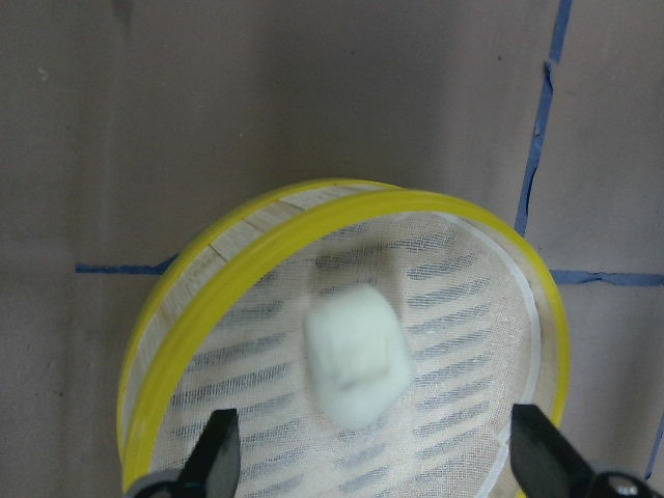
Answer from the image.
closer to camera (the spot at 300,77 vs the spot at 46,35):
spot at 46,35
nearer the camera, the spot at 161,180 or the spot at 489,375:
spot at 161,180
nearer of the spot at 476,420 and the spot at 66,108:
spot at 66,108
the spot at 15,291 distance from lens (m):
0.192
the spot at 46,35 distance from the spot at 300,77 (m):
0.102
distance from the spot at 476,420 to the spot at 489,375 (m):
0.027
